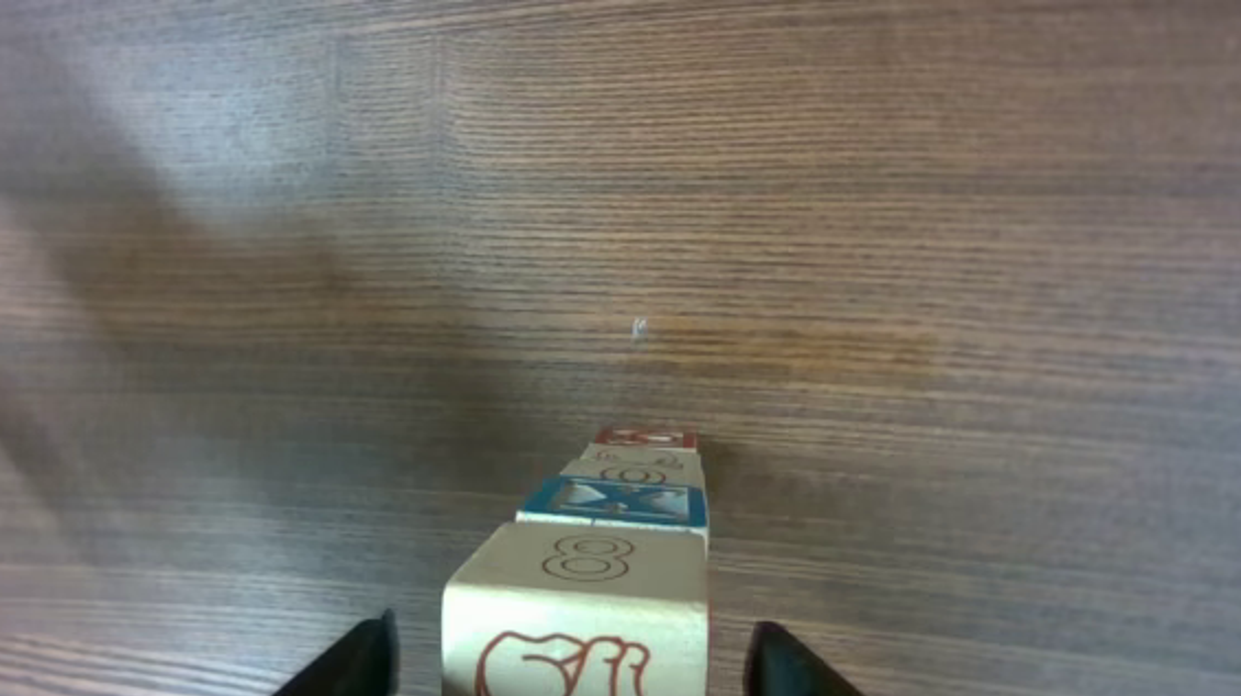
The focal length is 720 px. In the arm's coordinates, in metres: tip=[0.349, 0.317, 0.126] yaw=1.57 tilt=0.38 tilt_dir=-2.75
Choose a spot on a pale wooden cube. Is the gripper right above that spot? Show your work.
Pale wooden cube: at (574, 611)
Going straight down, the gripper lands at: (569, 655)
Error right in the picture ≈ 0.002 m
Error up in the picture ≈ 0.012 m
Picture right, in the arm's axes = (cos(yaw), sin(yaw)) = (cos(1.57), sin(1.57)) = (0.001, 1.000)
Picture up, in the arm's axes = (-sin(yaw), cos(yaw)) = (-1.000, 0.001)
Move = error right × picture right + error up × picture up = 0.002 × (0.001, 1.000) + 0.012 × (-1.000, 0.001) = (-0.012, 0.002) m
Target = tip + move = (0.349, 0.317) + (-0.012, 0.002) = (0.337, 0.319) m
Length of the move = √((-0.012)² + 0.002²) = 0.012 m
Lined up (within 0.02 m)? 0.012 < 0.02, so yes
